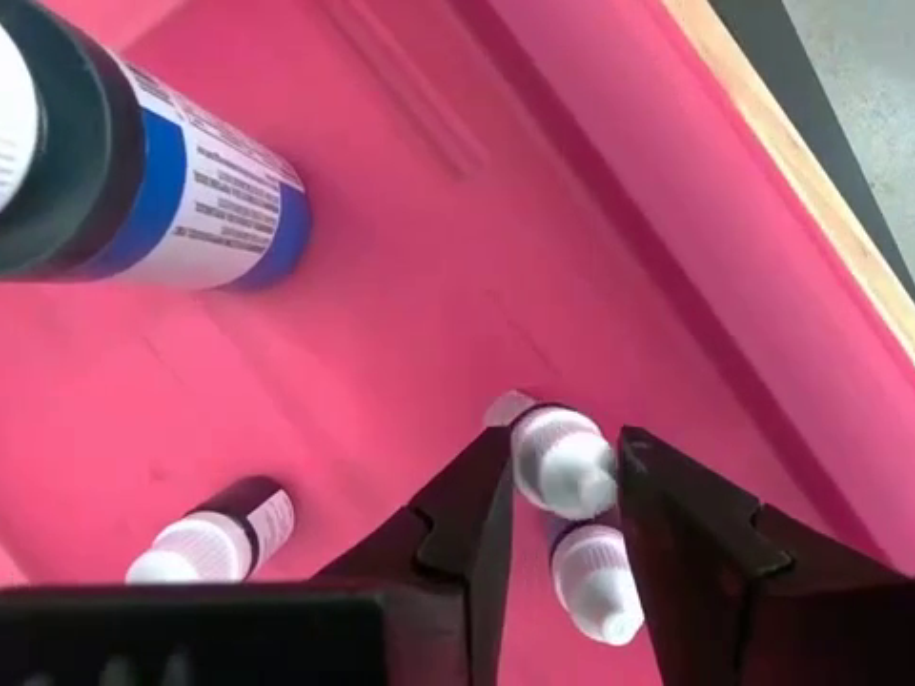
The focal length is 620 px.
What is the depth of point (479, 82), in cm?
14.2
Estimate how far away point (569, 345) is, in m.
0.147
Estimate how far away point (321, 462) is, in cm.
15.0
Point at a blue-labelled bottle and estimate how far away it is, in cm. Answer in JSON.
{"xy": [142, 174], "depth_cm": 7.9}
